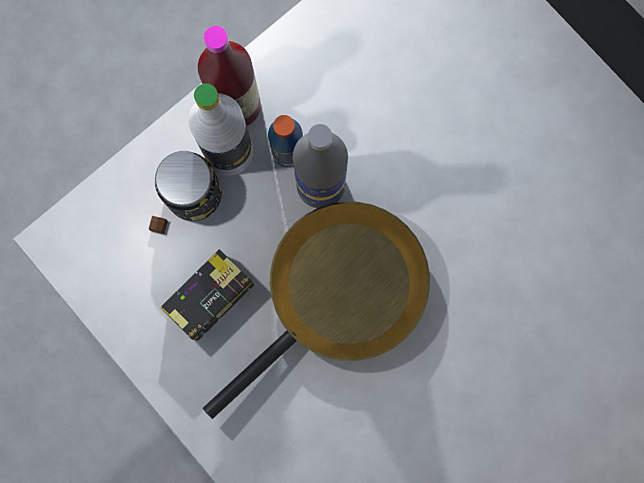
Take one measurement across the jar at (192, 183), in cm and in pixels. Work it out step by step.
Physical size ~ 8.4 cm
Edge pixels: (162, 200), (213, 172)
Size in pixels = sqrt((213 - 162)**2 + (200 - 172)**2) = 58 px
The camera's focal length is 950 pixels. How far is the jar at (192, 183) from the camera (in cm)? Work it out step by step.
Depth = focal length * physical size / size in pixels = 950 * 8.4 / 58 = 137.6 cm
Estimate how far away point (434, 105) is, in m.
1.503
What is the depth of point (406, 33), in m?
1.520
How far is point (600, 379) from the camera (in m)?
1.440
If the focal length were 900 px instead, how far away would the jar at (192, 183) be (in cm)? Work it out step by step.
Depth = focal length * physical size / size in pixels = 900 * 8.4 / 58 = 130.3 cm
